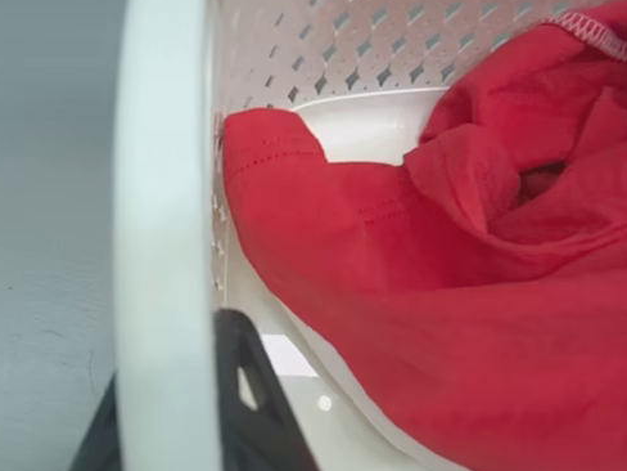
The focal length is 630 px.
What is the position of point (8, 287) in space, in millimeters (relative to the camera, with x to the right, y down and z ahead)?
(-115, 19, 222)

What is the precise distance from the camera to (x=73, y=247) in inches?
9.10

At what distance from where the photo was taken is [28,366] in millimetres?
218

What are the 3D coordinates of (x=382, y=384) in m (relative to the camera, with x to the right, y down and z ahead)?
(0.017, 0.038, 0.161)

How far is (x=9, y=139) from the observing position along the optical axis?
23.4 centimetres

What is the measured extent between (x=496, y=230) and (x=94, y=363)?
0.469ft

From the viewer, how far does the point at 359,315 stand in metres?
0.159

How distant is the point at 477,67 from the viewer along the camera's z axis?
0.703 ft

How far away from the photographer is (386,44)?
20.7cm

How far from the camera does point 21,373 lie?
0.711 feet

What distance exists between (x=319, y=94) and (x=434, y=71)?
1.48 inches

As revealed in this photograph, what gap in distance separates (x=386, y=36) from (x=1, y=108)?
0.478 ft

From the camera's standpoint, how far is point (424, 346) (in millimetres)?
155

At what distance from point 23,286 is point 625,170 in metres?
0.196

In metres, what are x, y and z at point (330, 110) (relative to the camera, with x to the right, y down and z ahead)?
(0.005, -0.041, 0.219)

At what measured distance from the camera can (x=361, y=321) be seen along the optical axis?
0.159 metres
